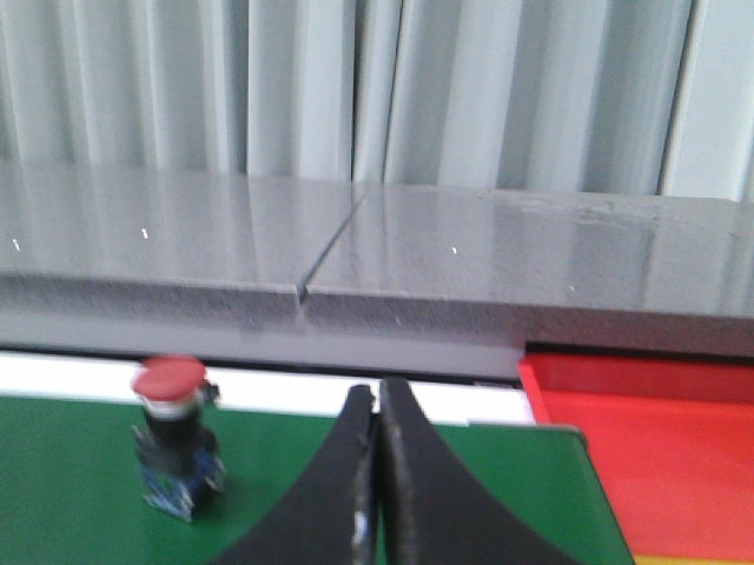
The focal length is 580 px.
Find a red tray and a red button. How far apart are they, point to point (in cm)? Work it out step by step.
Red tray: at (666, 426), depth ≈ 51.5 cm
Red button: at (171, 377), depth ≈ 28.8 cm
Difference in the image plane ≈ 36.8 cm
Depth difference = 51.5 − 28.8 = 22.7 cm
Straight-line distance = √(difference in the image plane² + depth difference²) = √(36.8² + 22.7²) = 43.2 cm
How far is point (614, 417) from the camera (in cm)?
52.8
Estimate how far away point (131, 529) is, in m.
0.30
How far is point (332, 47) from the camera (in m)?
1.04
